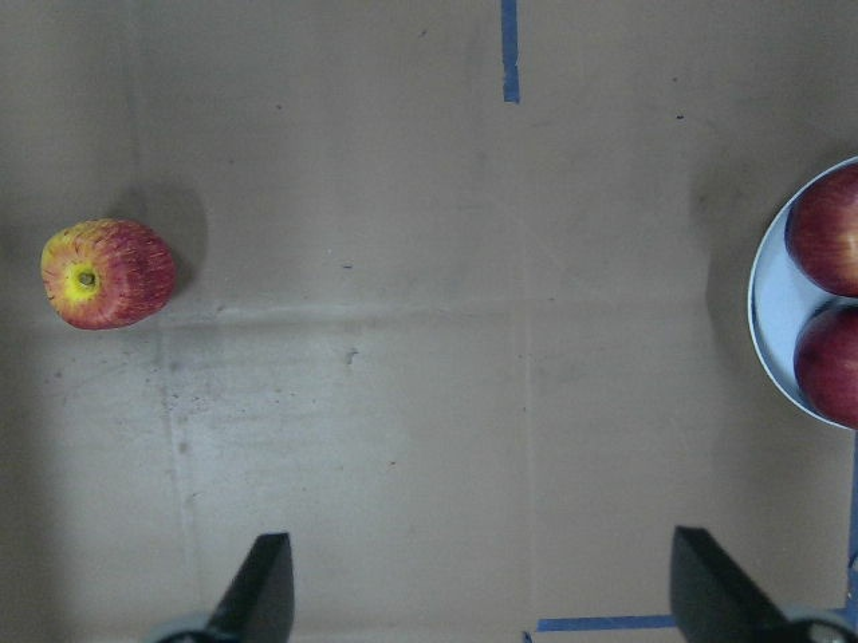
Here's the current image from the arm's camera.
If you read the photo like a line of English text, does the apple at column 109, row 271 come after or before the middle?
(1) before (2) after
(1) before
From the camera's view, if the gripper moved a little rightward, would the space between it and the apple get larger or smaller?
(1) smaller (2) larger
(2) larger
